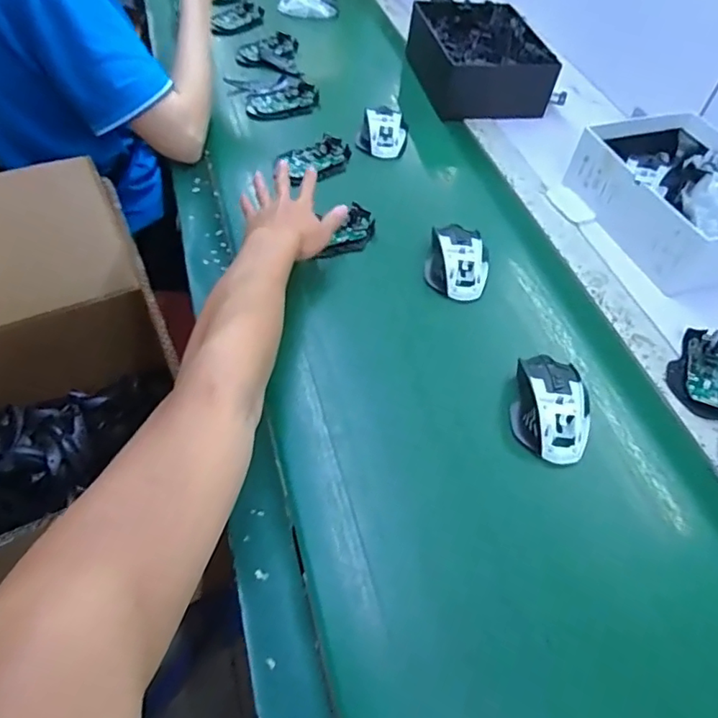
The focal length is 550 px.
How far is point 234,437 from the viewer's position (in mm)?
344

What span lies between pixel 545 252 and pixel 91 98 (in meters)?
0.596

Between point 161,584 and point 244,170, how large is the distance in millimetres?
610

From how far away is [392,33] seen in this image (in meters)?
1.016

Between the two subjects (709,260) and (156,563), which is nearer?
(156,563)

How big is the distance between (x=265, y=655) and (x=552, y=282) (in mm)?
504

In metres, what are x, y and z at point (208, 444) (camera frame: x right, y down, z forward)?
(-0.090, 0.051, 0.330)

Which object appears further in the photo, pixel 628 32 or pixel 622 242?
pixel 628 32

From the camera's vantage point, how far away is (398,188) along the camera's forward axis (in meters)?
0.756

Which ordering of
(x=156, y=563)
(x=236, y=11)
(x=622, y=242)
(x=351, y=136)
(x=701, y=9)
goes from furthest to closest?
1. (x=701, y=9)
2. (x=236, y=11)
3. (x=351, y=136)
4. (x=622, y=242)
5. (x=156, y=563)

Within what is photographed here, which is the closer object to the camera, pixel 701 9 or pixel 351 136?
pixel 351 136

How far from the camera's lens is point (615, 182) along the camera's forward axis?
2.322 feet

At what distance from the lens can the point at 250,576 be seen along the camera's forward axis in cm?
43.3

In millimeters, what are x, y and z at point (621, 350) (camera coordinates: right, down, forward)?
(292, -10, 610)

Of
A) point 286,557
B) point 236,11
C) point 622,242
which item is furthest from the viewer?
point 236,11

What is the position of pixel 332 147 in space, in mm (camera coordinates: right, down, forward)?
(-37, -299, 776)

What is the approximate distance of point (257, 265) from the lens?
18.26 inches

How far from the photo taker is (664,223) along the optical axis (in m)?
0.652

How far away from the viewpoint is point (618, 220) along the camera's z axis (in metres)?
0.714

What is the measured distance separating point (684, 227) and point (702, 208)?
0.048m

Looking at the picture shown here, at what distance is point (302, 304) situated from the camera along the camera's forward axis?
2.023 feet

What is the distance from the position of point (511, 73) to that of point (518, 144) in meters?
0.115

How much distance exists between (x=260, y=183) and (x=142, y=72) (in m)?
0.200
